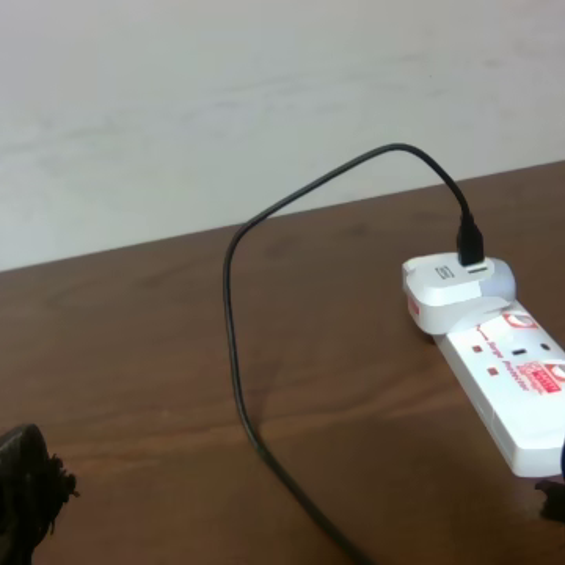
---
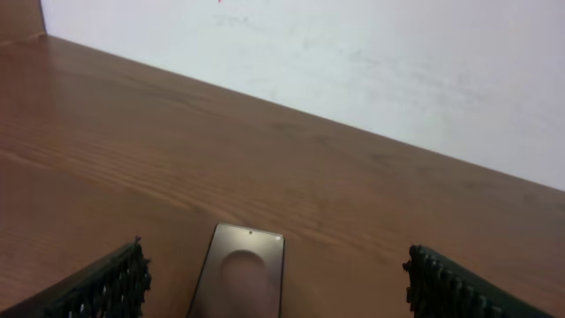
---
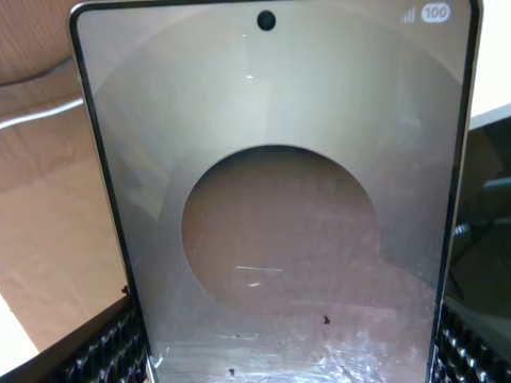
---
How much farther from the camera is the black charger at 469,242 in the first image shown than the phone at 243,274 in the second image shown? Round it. 7 cm
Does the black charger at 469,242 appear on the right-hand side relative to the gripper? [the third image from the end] Yes
